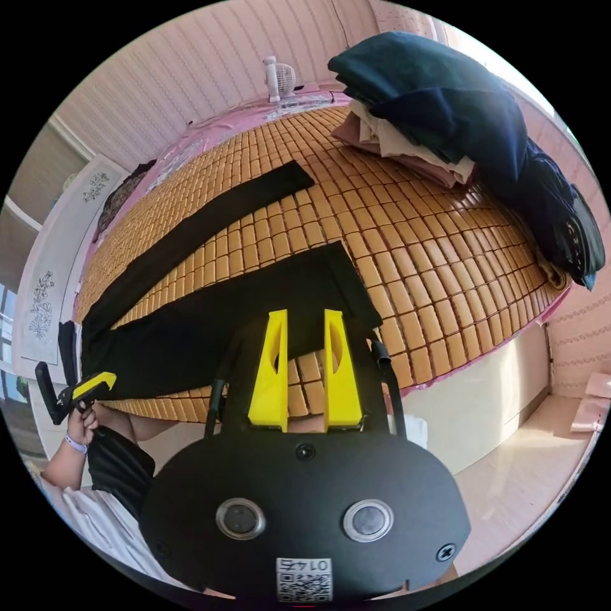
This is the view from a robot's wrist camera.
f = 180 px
Can you tell how far the spot at (380, 223) is from the camera?
about 184mm
Which is closer to the camera if you compare the spot at (219, 269) and the spot at (407, 333)?
the spot at (407, 333)
Camera distance of the spot at (406, 382)?
about 142mm
What's the camera's distance to the spot at (292, 379)?
about 163mm
Can you estimate how far the spot at (292, 379) is from the spot at (407, 333)?
about 117mm
